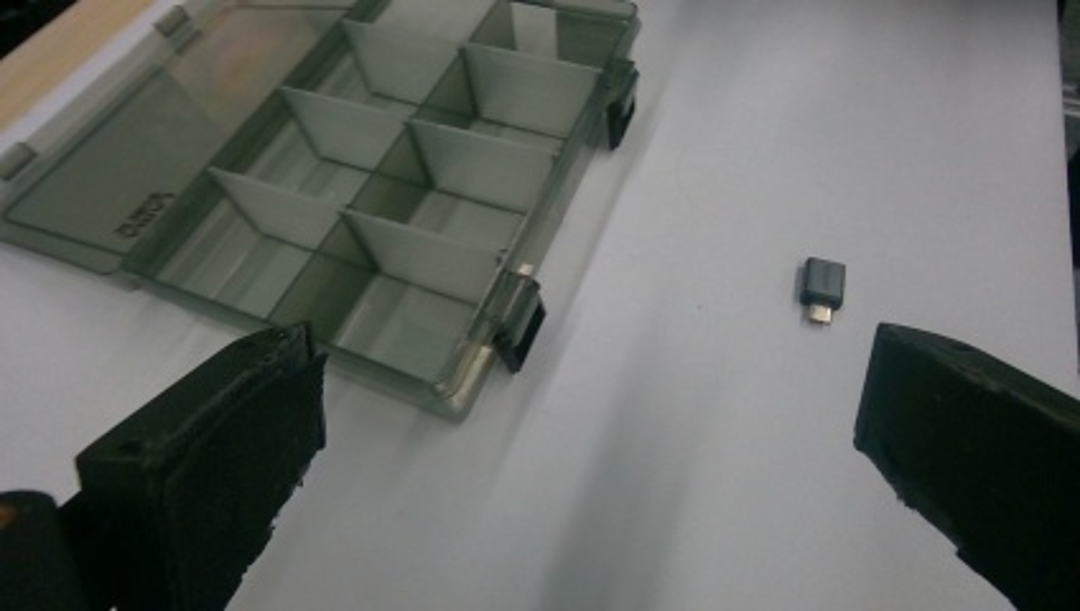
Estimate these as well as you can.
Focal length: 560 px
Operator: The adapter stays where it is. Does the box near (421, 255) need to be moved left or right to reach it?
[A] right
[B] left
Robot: A
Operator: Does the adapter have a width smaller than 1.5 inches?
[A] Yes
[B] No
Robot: A
